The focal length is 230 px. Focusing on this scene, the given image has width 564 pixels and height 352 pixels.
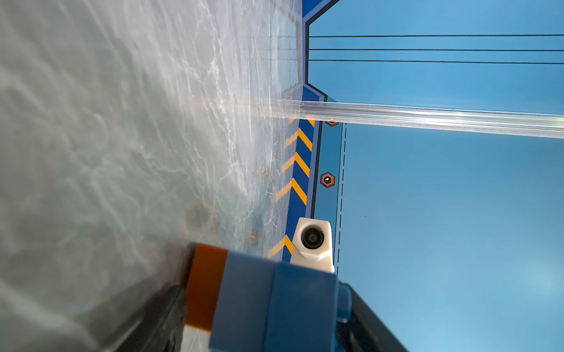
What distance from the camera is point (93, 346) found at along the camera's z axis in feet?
0.199

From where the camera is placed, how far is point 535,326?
630 millimetres

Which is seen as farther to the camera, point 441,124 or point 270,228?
point 441,124

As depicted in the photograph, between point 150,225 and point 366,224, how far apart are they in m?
0.698

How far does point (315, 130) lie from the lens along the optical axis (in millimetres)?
795

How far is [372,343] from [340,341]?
0.087 feet

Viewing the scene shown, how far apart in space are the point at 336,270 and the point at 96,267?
2.247 ft

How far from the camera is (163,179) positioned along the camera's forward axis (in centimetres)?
8.2

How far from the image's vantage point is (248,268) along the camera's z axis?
0.087 m

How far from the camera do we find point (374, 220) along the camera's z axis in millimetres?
709

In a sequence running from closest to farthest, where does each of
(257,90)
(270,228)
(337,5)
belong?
1. (257,90)
2. (270,228)
3. (337,5)

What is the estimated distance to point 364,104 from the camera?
0.770m

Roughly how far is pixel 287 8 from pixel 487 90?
62.4cm

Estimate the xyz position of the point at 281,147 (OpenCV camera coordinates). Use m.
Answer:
(-0.003, -0.044, 0.382)

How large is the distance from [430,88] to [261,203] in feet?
2.058

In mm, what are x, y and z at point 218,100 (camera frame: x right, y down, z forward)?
(-34, -38, 121)

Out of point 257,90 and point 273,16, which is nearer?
point 257,90

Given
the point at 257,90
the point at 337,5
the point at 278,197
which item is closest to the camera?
the point at 257,90

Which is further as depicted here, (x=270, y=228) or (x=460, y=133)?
(x=460, y=133)

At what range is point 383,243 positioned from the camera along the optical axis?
69.1 centimetres

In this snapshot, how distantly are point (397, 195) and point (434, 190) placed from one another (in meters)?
0.102

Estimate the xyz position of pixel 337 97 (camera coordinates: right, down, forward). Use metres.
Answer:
(0.172, -0.234, 0.754)

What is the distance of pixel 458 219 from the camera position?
0.699m
